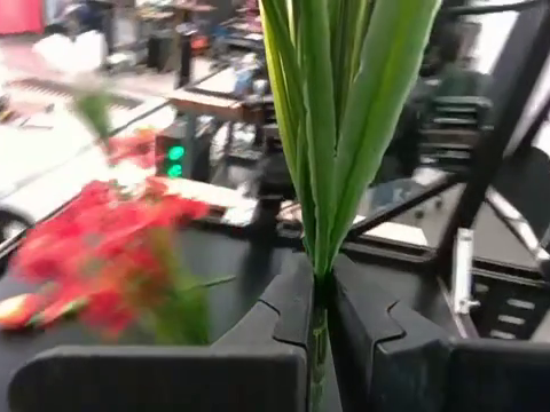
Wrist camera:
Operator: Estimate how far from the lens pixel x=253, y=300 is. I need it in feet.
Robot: Estimated at 1.9 ft.
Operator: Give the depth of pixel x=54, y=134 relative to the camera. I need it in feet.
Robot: Roughly 10.4 ft.
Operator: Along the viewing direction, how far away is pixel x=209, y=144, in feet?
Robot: That's 7.8 ft.
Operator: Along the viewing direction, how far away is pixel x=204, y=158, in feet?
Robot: It's 7.7 ft away.
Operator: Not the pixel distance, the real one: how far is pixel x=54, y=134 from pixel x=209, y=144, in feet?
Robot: They're about 5.5 ft apart.
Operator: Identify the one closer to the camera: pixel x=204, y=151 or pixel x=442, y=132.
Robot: Pixel x=442, y=132, I think.
